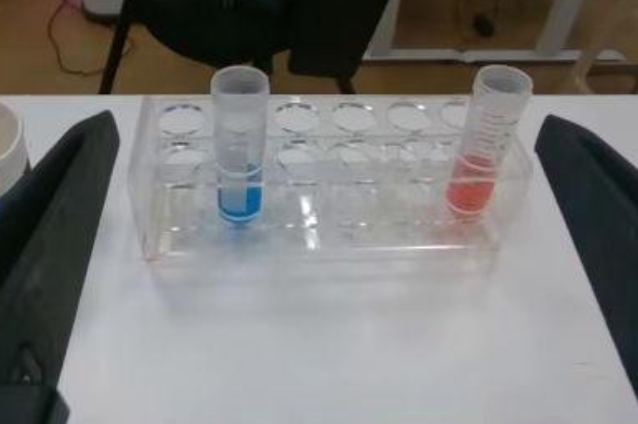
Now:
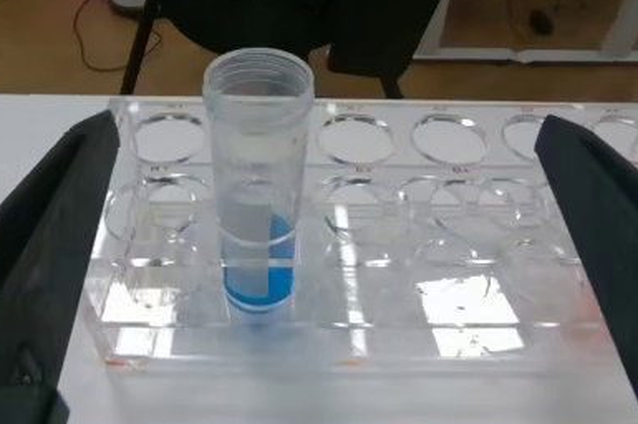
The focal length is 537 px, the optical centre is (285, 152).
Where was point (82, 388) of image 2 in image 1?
[130, 280]
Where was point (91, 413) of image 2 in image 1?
[141, 287]
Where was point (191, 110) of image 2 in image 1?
[195, 102]
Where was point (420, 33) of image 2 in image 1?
[367, 41]
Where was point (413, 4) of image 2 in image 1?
[360, 15]
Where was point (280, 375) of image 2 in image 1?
[254, 264]
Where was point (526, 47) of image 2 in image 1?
[469, 48]
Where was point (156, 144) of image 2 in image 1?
[173, 123]
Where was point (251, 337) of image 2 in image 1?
[235, 244]
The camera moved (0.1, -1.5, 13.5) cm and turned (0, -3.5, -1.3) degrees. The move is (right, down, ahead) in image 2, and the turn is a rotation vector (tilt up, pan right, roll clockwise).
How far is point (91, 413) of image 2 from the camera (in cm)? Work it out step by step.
Same point in image 1: (141, 287)
Lens distortion: small
With the camera's turn undone = (141, 287) rotated by (0, 3.5, 1.3) degrees = (173, 282)
Disparity in y = 282 - 413 = -131 px
Pixels from centre = 282 - 152 = 130 px
Depth = (focal length * move down - pixels from centre * move ahead) / disparity = (537 * (-1.5) - 130 * 13.5) / (-131) = (-805.5 - 1755) / (-131) = -2560.5 / (-131) = 19.5 cm
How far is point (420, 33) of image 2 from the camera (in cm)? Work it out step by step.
Same point in image 1: (367, 41)
Lens distortion: small
With the camera's turn undone = (367, 41) rotated by (0, 3.5, 1.3) degrees = (403, 42)
Disparity in x = 403 - 420 = -17 px
Pixels from centre = 403 - 285 = 118 px
Depth = (focal length * move right - pixels from centre * move ahead) / disparity = (537 * 0.1 - 118 * 13.5) / (-17) = (53.7 - 1593) / (-17) = -1539.3 / (-17) = 90.5 cm
